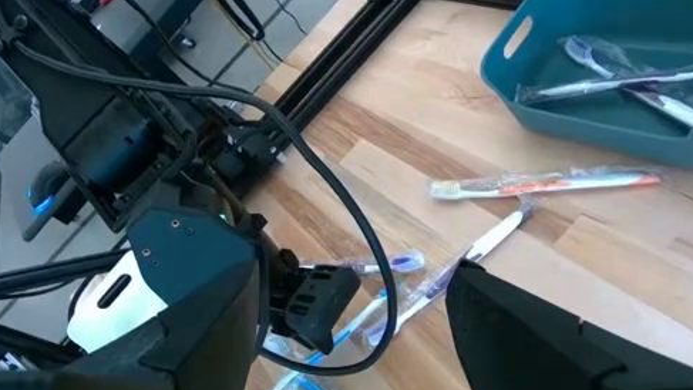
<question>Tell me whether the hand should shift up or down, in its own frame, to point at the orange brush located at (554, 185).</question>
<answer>down</answer>
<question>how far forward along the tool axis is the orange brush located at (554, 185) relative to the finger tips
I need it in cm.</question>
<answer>28.5</answer>
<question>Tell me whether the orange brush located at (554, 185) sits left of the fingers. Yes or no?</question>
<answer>no</answer>
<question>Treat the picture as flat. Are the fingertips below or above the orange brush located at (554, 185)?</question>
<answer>below</answer>
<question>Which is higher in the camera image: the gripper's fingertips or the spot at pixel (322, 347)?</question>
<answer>the gripper's fingertips</answer>
